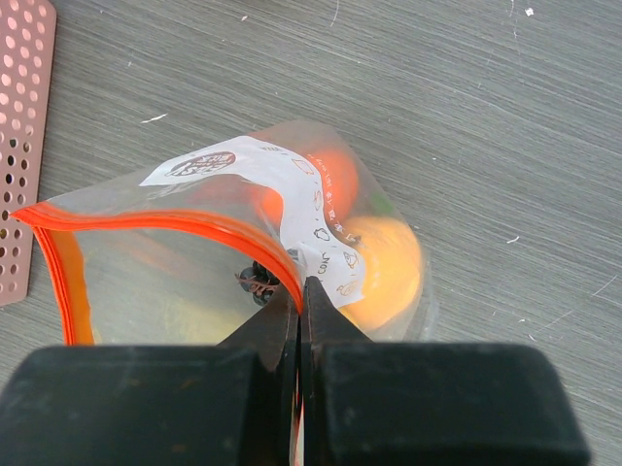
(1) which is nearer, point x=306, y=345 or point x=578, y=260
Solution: Point x=306, y=345.
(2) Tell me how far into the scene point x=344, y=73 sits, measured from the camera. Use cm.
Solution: Approx. 34.6 cm.
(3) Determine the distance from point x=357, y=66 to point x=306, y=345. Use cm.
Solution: Approx. 32.2 cm.
